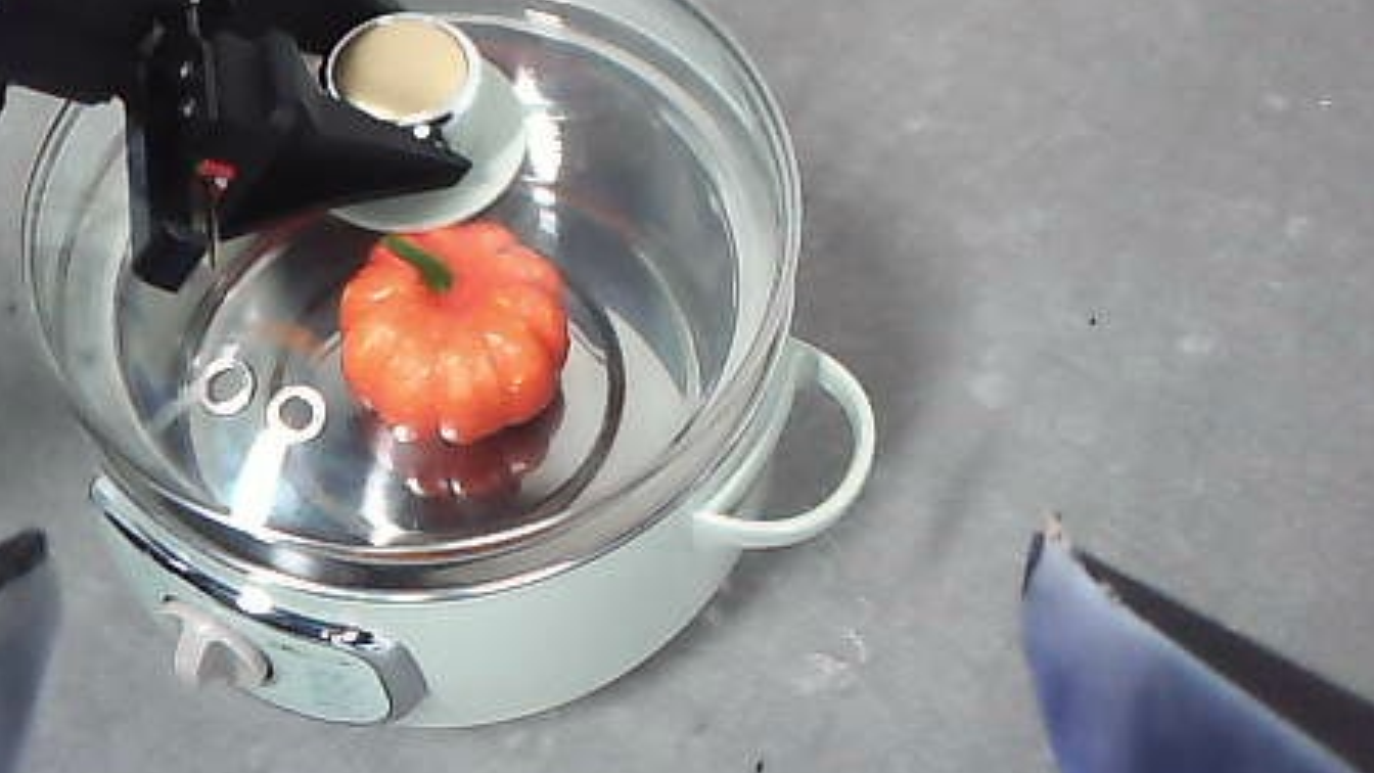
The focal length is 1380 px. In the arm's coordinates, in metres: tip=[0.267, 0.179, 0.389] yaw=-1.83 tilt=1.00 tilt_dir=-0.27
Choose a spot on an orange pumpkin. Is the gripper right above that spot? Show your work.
Orange pumpkin: at (452, 329)
Spot straight below the gripper: below the picture
Offset right in the picture ≈ -0.025 m
Offset up in the picture ≈ 0.206 m
Picture right, in the arm's axes = (cos(yaw), sin(yaw)) = (cos(-1.83), sin(-1.83)) = (-0.256, -0.967)
Picture up, in the arm's axes = (-sin(yaw), cos(yaw)) = (0.967, -0.256)
Move = offset right × picture right + offset up × picture up = -0.025 × (-0.256, -0.967) + 0.206 × (0.967, -0.256) = (0.206, -0.029) m
Target = tip + move = (0.267, 0.179) + (0.206, -0.029) = (0.473, 0.150) m
Length of the move = √(0.206² + (-0.029)²) = 0.208 m
Lined up (within 0.02 m)? 0.208 ≥ 0.02, so no
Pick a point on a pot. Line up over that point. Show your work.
Pot: at (464, 630)
Spot straight below the gripper: below the picture
Offset right in the picture ≈ -0.016 m
Offset up in the picture ≈ 0.099 m
Picture right, in the arm's axes = (cos(yaw), sin(yaw)) = (cos(-1.83), sin(-1.83)) = (-0.256, -0.967)
Picture up, in the arm's axes = (-sin(yaw), cos(yaw)) = (0.967, -0.256)
Move = offset right × picture right + offset up × picture up = -0.016 × (-0.256, -0.967) + 0.099 × (0.967, -0.256) = (0.100, -0.010) m
Target = tip + move = (0.267, 0.179) + (0.100, -0.010) = (0.367, 0.169) m
Length of the move = √(0.100² + (-0.010)²) = 0.100 m
Lined up before the move (within 0.02 m)? 0.100 ≥ 0.02, so no
